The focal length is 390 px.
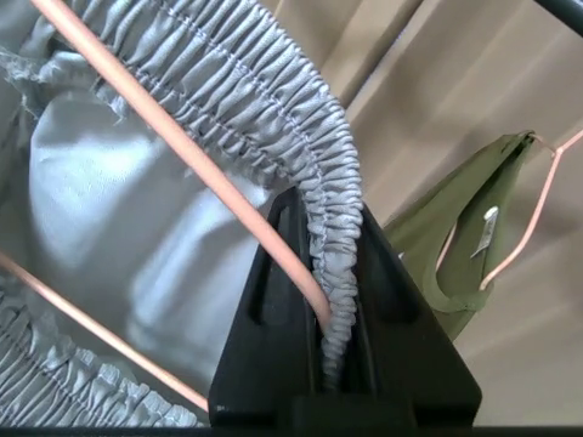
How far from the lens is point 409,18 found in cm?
47.6

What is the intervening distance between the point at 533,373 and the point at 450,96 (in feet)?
1.449

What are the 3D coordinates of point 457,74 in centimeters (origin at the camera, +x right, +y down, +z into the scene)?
(20.0, -17.3, 47.4)

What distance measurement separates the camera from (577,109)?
40.7cm

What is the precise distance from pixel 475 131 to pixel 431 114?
62 mm

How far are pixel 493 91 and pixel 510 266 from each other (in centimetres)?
24.8

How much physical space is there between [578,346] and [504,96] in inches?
14.20

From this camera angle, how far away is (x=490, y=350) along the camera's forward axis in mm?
635

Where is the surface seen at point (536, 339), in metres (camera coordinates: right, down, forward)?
(0.358, 0.177, 0.572)

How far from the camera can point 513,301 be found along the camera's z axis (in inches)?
22.48

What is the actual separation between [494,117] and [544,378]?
1.346 feet

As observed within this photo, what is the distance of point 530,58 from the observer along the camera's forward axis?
1.350 ft

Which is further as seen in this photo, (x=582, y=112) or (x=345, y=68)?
(x=345, y=68)

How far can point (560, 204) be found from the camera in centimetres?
46.9

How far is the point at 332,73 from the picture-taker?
58.5 cm

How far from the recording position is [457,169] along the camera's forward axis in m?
0.526

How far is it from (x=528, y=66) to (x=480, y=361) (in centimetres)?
47.3

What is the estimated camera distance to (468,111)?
485mm

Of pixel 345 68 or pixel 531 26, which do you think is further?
pixel 345 68

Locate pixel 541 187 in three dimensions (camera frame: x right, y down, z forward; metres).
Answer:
(0.299, -0.037, 0.471)
